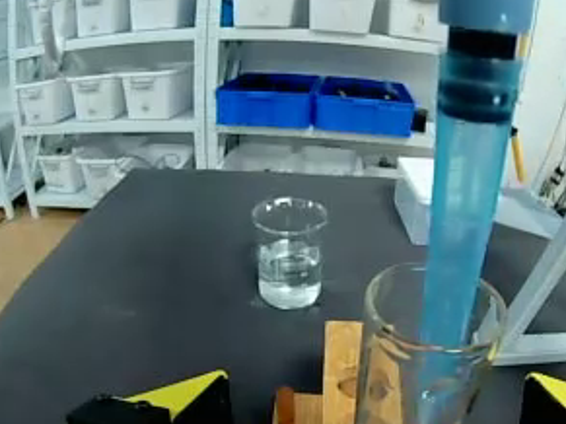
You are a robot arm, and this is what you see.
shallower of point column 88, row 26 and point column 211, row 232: point column 211, row 232
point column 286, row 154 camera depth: 7 ft
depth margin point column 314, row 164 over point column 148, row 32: 1 ft
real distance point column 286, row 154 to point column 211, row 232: 5 ft
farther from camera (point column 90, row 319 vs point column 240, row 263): point column 240, row 263
